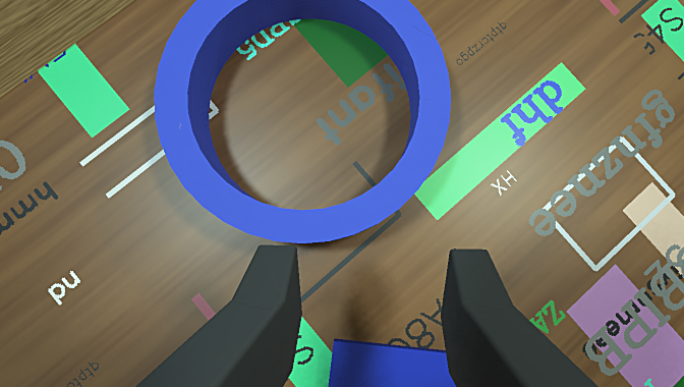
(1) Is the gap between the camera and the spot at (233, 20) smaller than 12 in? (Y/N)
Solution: Y
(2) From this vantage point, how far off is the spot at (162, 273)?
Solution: Estimated at 7.0 in.
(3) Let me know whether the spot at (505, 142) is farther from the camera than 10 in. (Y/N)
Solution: N
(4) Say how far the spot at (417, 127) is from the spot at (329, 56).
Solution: Straight line: 2.0 in.
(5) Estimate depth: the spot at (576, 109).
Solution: Roughly 7.1 in.
